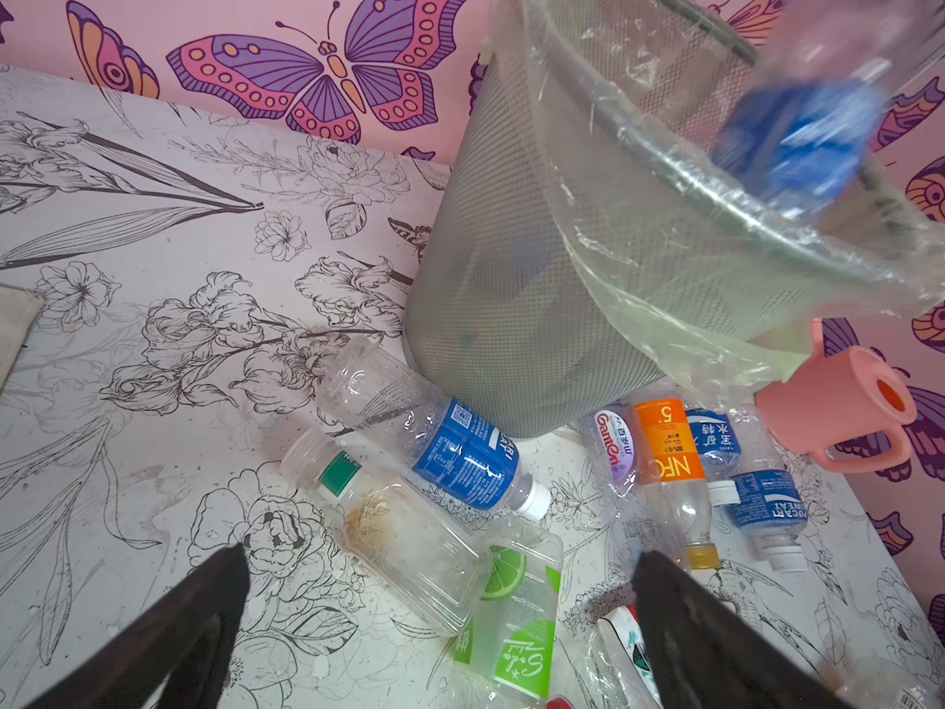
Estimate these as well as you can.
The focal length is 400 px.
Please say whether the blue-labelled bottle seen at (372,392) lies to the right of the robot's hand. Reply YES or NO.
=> NO
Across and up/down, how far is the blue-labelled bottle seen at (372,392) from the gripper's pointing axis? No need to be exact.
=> left by 2 in, down by 4 in
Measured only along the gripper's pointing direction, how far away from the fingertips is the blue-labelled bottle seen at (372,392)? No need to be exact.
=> 9 in
